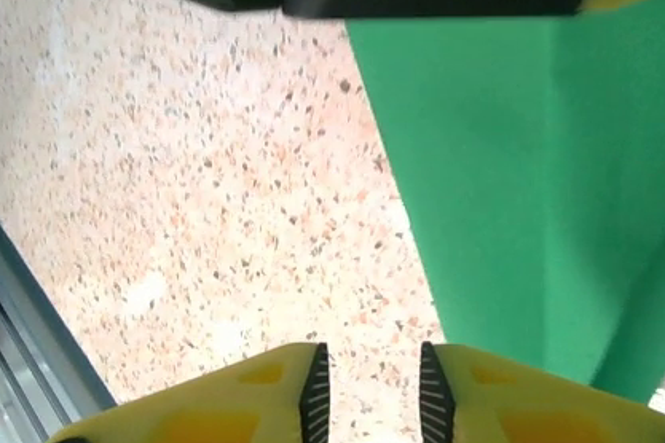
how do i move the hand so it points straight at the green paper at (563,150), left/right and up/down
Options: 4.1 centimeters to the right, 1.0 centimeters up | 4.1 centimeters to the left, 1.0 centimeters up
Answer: 4.1 centimeters to the right, 1.0 centimeters up
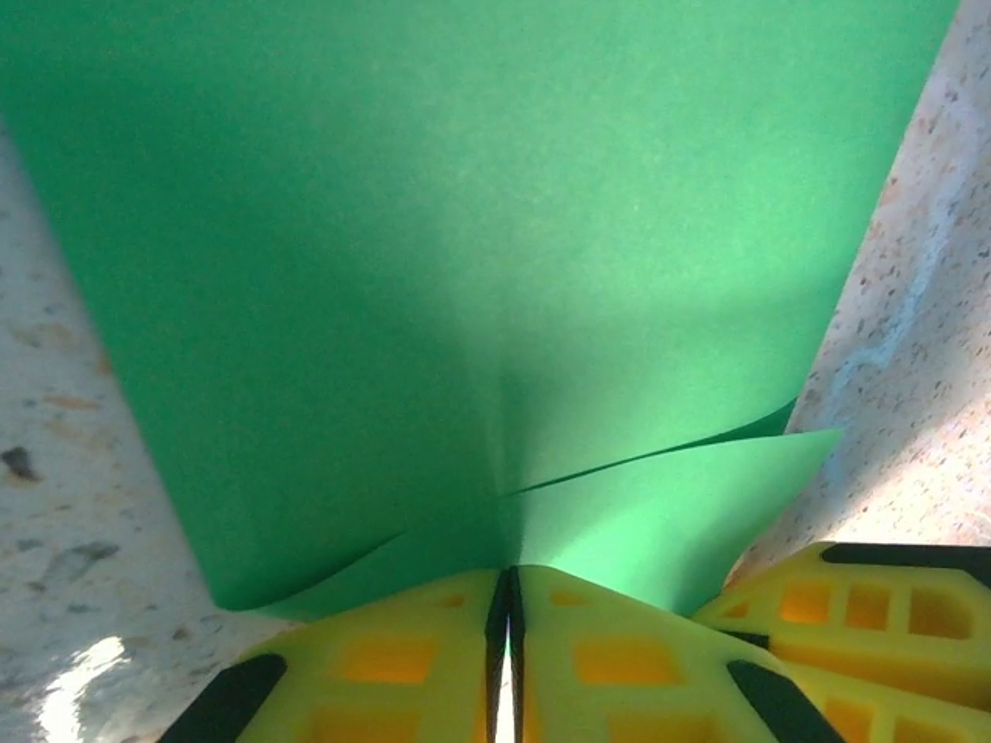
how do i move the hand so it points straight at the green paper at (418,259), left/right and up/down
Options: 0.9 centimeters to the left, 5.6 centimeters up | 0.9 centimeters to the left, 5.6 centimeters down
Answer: 0.9 centimeters to the left, 5.6 centimeters up
